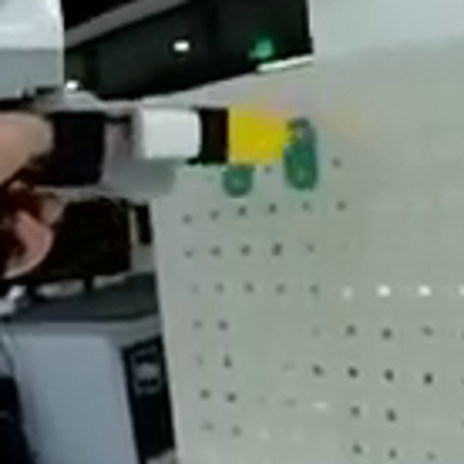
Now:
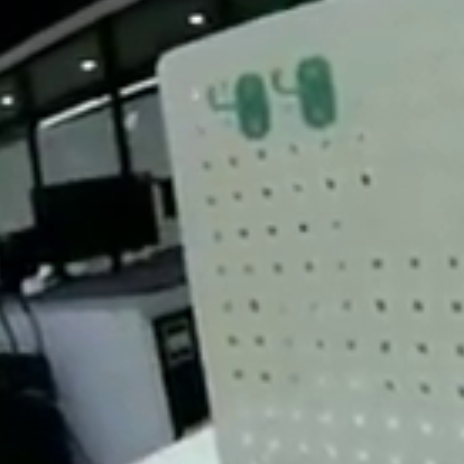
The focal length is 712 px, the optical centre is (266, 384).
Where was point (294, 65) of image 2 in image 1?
[279, 125]
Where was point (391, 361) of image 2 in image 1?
[361, 425]
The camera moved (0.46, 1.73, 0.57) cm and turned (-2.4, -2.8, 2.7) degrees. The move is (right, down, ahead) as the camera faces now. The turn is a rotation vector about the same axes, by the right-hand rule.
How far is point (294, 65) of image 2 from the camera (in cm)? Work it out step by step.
Same point in image 1: (279, 125)
Lens distortion: too large to triangulate
Estimated depth ~ 41.7 cm
